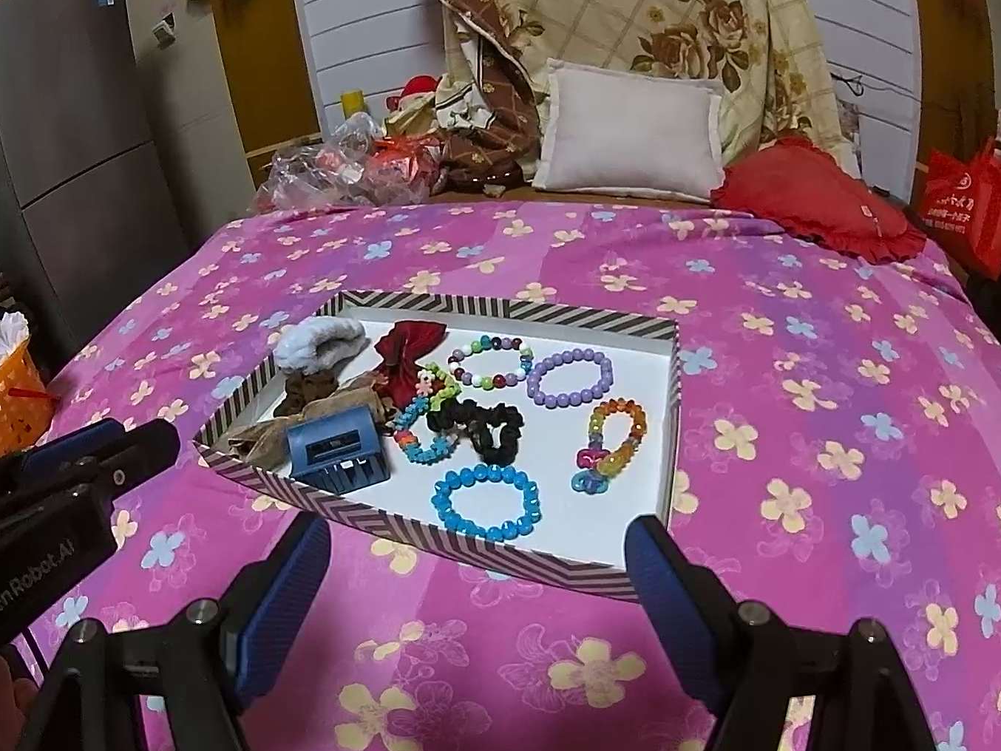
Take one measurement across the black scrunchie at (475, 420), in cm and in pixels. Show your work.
Physical span ≈ 6.2 cm
Edge pixels: (428, 425), (519, 436)
Apparent span = sqrt((519 - 428)^2 + (436 - 425)^2) = 92 px
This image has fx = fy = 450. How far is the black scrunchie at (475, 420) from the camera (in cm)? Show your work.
Depth = focal length * physical span / apparent span = 450 * 6.2 / 92 = 30.3 cm
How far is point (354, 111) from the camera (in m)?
1.060
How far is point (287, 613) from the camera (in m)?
0.084
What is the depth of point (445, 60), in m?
0.898
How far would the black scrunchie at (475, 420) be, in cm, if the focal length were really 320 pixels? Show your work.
Depth = focal length * physical span / apparent span = 320 * 6.2 / 92 = 21.6 cm
